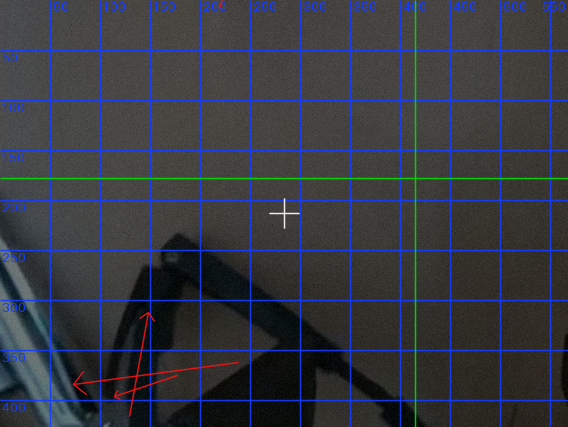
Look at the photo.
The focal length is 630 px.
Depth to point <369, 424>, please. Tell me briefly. Somewhere near 119 mm.
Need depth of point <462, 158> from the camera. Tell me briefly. Roughly 114 mm from the viewpoint.
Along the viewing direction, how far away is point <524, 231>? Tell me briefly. Looks like 112 mm.
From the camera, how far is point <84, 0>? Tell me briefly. Point <84, 0> sits about 130 mm away.
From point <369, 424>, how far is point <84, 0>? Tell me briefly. I get 98 mm.
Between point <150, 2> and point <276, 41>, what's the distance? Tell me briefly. ~25 mm
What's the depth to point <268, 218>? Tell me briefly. It's roughly 123 mm from the lens.
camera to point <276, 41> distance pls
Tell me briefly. Close to 121 mm.
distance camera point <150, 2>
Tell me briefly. It's roughly 127 mm from the lens.
